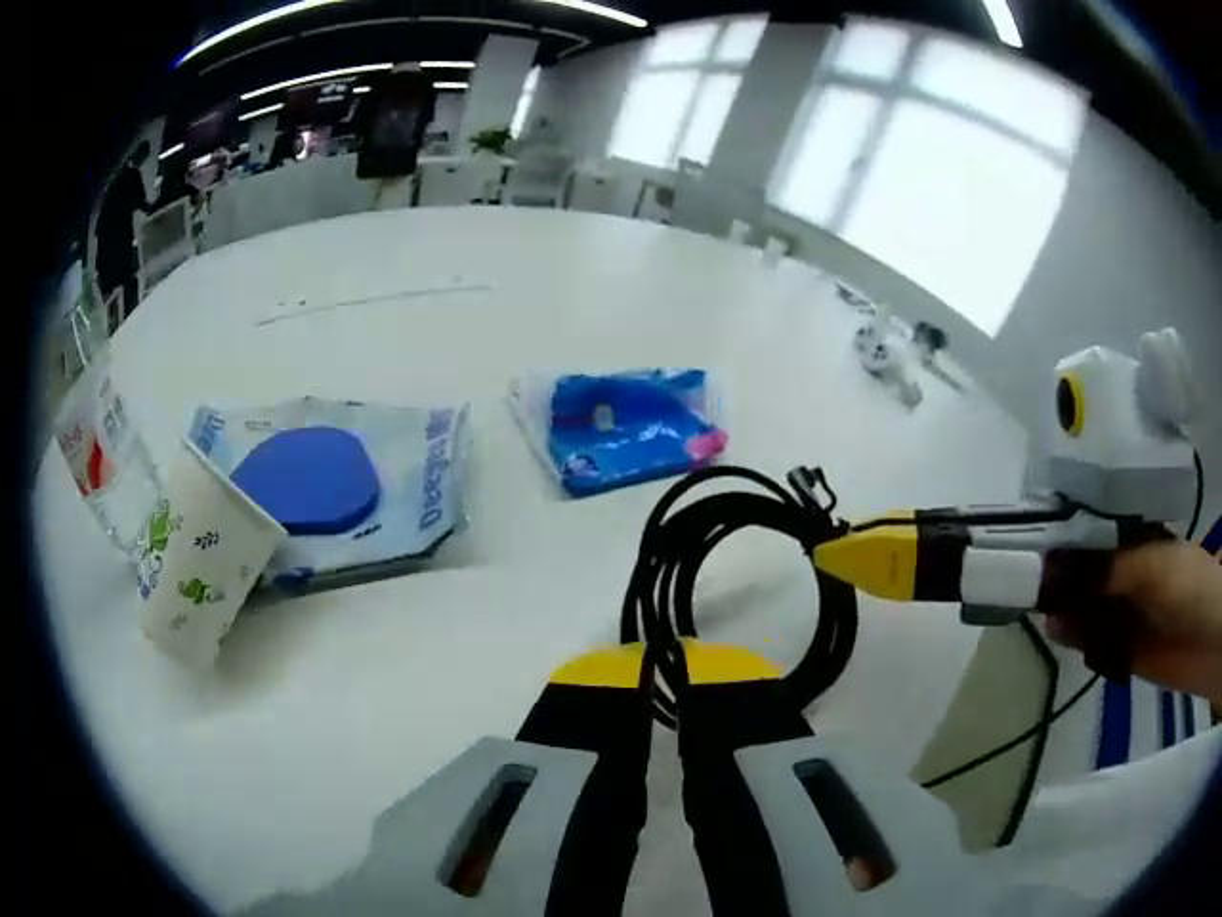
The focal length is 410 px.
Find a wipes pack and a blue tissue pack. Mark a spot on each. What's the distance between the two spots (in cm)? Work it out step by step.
Wipes pack: pixel (325, 490), depth: about 16.3 cm
Blue tissue pack: pixel (621, 425), depth: about 27.3 cm
Gap in the image plane: about 15.7 cm
Depth gap = 27.3 - 16.3 = 11.0 cm
Distance = sqrt(gap in the image plane^2 + depth gap^2) = sqrt(15.7^2 + 11.0^2) = 19.2 cm
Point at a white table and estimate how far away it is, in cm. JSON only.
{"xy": [497, 287], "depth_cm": 41.6}
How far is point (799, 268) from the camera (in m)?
1.25
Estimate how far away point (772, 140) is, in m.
1.97
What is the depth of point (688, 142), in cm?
251.7
